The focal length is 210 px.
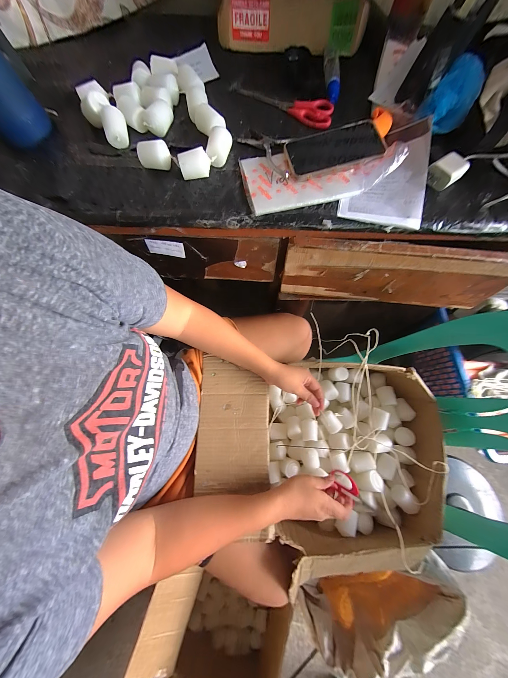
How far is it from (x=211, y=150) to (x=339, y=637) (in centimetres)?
111.6

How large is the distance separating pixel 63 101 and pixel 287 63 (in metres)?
0.456

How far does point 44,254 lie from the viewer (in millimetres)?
165

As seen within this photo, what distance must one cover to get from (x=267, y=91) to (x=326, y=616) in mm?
1211

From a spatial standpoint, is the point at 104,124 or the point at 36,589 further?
the point at 104,124

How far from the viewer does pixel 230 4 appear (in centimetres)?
41.3

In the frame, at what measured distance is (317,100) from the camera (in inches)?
16.16

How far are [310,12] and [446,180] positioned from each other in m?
0.458

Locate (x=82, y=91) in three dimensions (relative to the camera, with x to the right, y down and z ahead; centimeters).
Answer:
(-29.6, -42.6, 37.0)

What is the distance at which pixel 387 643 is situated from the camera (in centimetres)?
46.9

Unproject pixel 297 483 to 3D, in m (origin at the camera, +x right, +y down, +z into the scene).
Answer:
(0.074, 0.246, 0.364)

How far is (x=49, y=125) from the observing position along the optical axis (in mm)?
394

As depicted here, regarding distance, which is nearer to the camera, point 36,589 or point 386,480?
point 36,589

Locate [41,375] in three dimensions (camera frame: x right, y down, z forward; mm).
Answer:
(-166, 29, 167)

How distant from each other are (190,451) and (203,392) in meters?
0.112

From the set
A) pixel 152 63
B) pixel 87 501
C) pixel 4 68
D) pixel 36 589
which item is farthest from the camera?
pixel 152 63

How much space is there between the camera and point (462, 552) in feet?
2.603

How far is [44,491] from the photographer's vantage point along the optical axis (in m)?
0.173

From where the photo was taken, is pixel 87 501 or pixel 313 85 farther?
pixel 313 85

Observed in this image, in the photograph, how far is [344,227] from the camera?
353mm

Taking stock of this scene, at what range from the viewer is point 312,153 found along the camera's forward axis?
35.4cm

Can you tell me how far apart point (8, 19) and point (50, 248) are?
2.355ft

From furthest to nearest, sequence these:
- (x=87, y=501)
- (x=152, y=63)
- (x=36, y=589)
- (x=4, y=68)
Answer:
(x=152, y=63) > (x=4, y=68) > (x=87, y=501) > (x=36, y=589)
